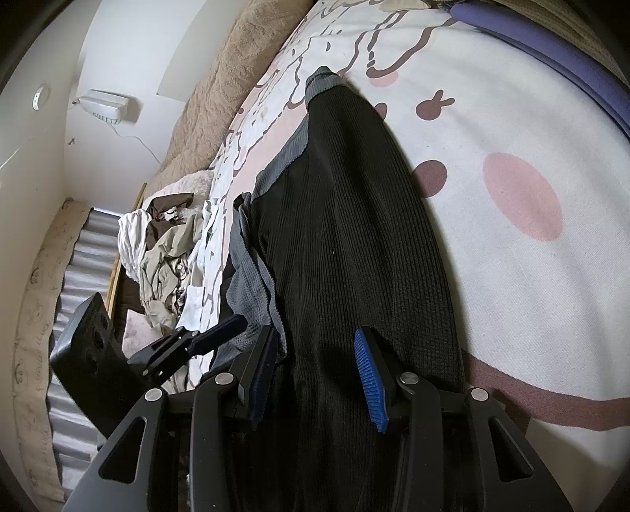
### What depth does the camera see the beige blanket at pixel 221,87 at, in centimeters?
about 62.1 cm

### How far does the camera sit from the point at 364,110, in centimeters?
about 16.2 cm

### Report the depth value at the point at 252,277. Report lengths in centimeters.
about 23.5 cm

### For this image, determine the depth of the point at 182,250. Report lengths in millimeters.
about 602 mm

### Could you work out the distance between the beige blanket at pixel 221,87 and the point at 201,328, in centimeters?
about 78.7 cm

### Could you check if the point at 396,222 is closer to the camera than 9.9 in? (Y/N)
Y

